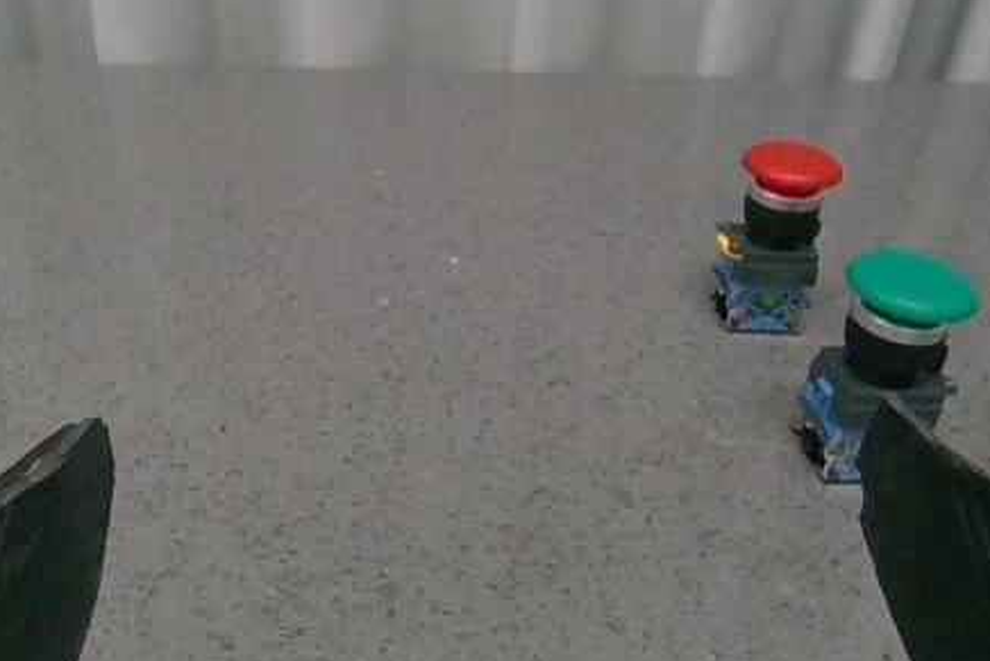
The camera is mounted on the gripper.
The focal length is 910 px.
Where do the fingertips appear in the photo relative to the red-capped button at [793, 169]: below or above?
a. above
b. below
b
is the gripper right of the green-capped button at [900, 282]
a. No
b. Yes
a
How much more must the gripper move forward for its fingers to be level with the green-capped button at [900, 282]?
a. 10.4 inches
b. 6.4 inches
b
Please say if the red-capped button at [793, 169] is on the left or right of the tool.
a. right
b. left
a
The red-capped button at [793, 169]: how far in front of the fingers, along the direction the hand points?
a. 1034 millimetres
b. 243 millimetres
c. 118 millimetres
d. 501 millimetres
b
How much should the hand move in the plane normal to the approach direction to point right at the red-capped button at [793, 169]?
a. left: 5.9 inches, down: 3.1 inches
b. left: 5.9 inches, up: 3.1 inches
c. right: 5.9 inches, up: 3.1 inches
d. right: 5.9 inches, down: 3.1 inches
d
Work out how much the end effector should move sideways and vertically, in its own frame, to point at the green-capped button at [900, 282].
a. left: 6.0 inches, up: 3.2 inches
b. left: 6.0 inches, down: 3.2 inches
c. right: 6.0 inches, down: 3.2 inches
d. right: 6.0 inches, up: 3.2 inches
c
